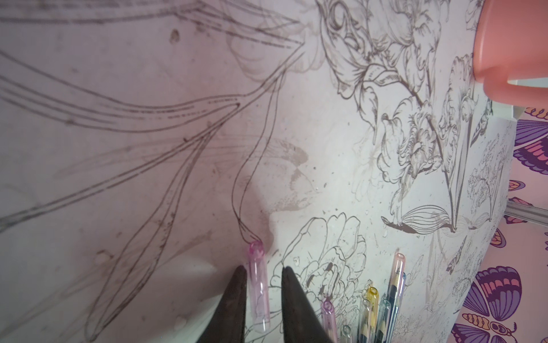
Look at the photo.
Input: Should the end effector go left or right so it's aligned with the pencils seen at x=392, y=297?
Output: Right
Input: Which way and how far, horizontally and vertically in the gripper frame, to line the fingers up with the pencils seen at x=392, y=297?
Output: 13.7 cm right, 12.1 cm down
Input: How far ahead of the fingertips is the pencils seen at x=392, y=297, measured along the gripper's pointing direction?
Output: 6.3 cm
